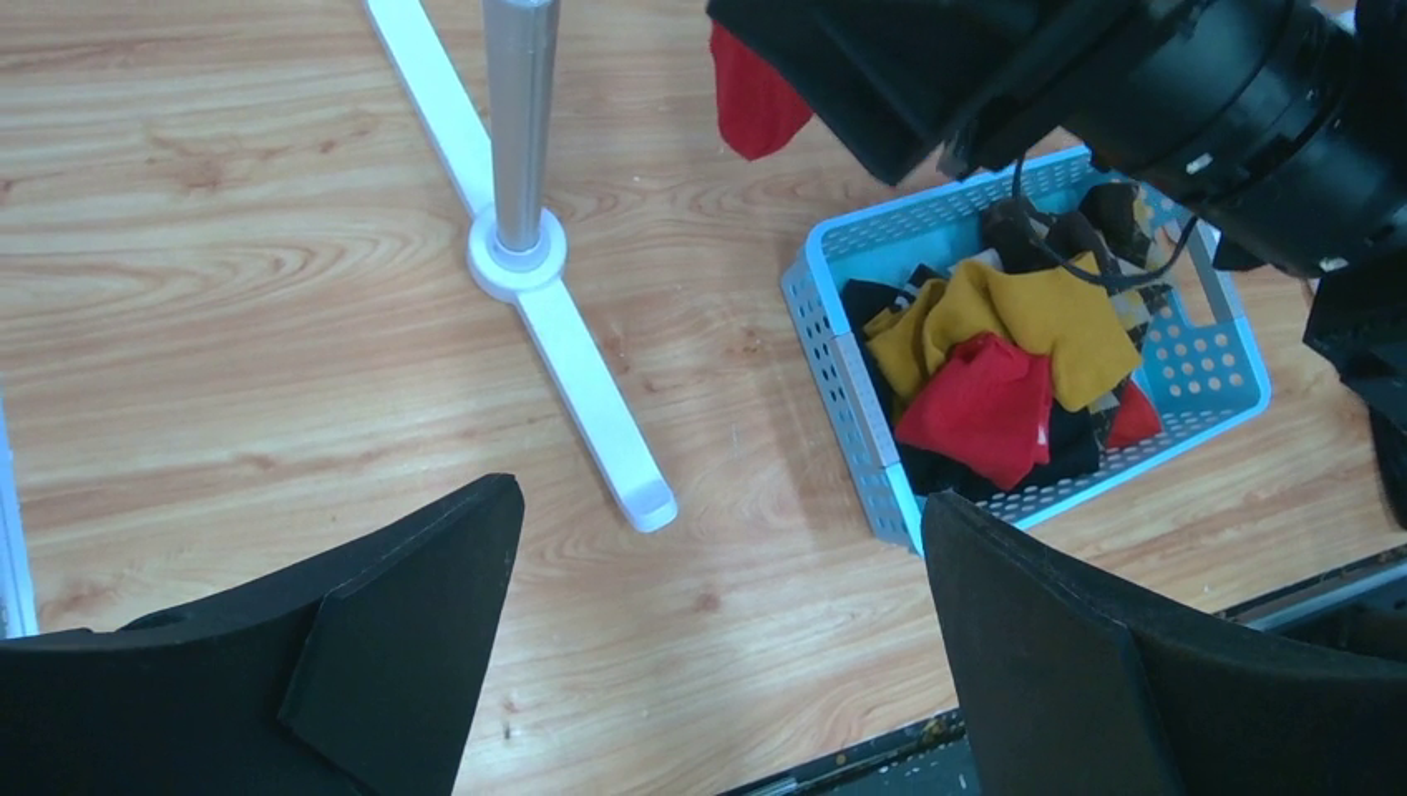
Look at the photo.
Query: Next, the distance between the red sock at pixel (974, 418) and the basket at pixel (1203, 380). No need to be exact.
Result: approximately 21 cm
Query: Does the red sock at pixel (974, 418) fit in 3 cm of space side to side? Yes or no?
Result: no
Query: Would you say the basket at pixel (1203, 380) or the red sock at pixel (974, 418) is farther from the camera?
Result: the basket
